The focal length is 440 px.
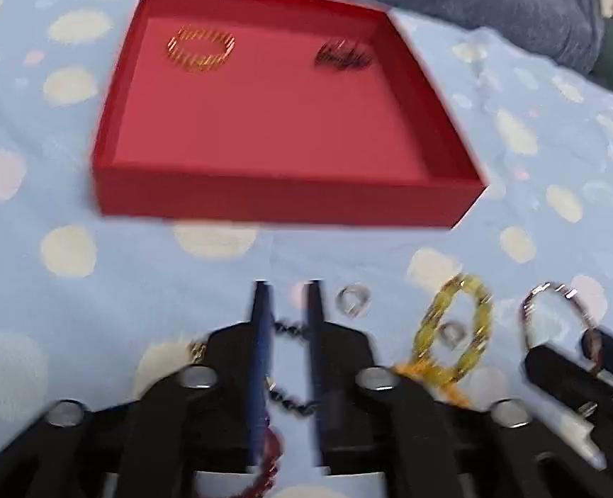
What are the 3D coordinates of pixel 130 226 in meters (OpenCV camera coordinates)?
(-0.102, -0.011, 0.239)

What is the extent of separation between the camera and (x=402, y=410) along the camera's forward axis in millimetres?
73

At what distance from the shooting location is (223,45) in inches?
14.00

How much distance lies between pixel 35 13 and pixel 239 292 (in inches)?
13.75

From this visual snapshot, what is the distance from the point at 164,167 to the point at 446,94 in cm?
32.1

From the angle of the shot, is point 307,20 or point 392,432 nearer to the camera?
point 392,432

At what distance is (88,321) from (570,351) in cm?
31.5

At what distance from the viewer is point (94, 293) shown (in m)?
0.212

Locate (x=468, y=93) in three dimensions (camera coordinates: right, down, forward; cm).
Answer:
(17.9, -16.4, 42.9)

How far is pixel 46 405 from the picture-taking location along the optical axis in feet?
0.571

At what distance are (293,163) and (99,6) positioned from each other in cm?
27.2

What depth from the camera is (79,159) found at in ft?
0.829

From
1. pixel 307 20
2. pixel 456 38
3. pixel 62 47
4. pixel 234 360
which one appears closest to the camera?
pixel 234 360

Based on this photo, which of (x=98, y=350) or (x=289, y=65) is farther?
(x=289, y=65)

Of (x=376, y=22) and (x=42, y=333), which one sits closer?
(x=42, y=333)

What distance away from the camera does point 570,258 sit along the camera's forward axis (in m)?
0.328

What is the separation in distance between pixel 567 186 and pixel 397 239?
235mm

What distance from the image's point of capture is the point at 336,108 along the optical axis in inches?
13.71

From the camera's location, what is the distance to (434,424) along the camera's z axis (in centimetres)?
6.9

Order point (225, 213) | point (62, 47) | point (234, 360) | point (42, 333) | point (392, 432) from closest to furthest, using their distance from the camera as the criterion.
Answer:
point (392, 432)
point (234, 360)
point (42, 333)
point (225, 213)
point (62, 47)

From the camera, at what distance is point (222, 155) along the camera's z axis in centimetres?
28.8

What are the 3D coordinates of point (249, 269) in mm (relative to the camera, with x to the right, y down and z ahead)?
(-32, 12, 247)

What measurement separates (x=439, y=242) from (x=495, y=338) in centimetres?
7.8
